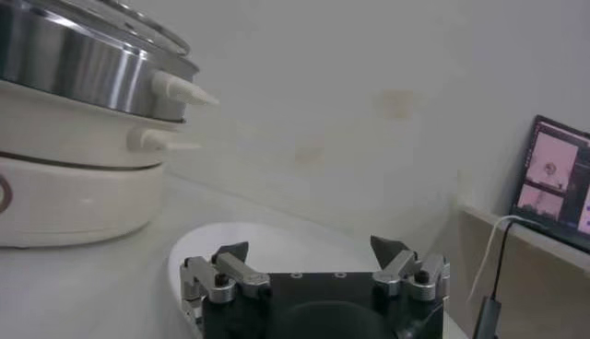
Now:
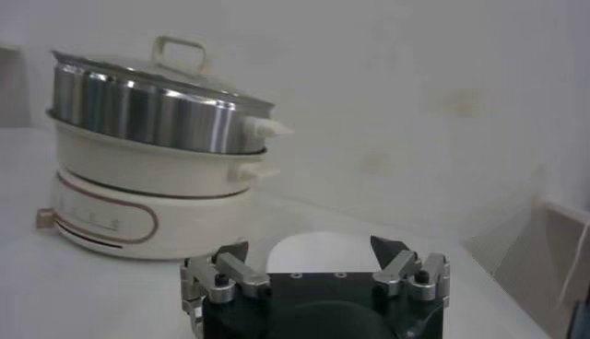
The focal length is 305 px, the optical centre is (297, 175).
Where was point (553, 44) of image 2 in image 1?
[476, 59]
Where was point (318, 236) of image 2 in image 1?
[240, 227]
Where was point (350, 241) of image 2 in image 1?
[276, 235]
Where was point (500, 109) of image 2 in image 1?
[429, 113]
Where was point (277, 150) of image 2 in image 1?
[204, 134]
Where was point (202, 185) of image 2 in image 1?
[88, 149]
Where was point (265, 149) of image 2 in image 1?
[183, 120]
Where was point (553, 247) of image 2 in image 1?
[465, 248]
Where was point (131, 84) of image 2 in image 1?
out of view
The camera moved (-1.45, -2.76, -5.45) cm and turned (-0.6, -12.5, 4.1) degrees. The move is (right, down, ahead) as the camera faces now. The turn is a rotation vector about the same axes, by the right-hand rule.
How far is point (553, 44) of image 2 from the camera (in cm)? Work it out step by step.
Match in image 1: (476, 59)
Lens distortion: small
Without the rotation = (476, 59) rotated by (0.6, 12.5, -4.1) degrees = (570, 17)
Parallax in y = 17 - 44 = -27 px
Pixels from centre = 17 - 175 = -158 px
Depth = (focal length × move down - pixels from centre × move ahead) / parallax = (305 × (-2.76) - (-158) × (-5.45)) / (-27) = (-841.8 - 861.1) / (-27) = -1702.9 / (-27) = 63.1 cm
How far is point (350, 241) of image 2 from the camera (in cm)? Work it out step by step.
Match in image 1: (276, 235)
Lens distortion: small
Without the rotation = (276, 235) rotated by (0.6, 12.5, -4.1) degrees = (347, 231)
Parallax in y = 231 - 241 = -10 px
Pixels from centre = 231 - 175 = 56 px
Depth = (focal length × move down - pixels from centre × move ahead) / parallax = (305 × (-2.76) - 56 × (-5.45)) / (-10) = (-841.8 - (-305.2)) / (-10) = -536.6 / (-10) = 53.7 cm
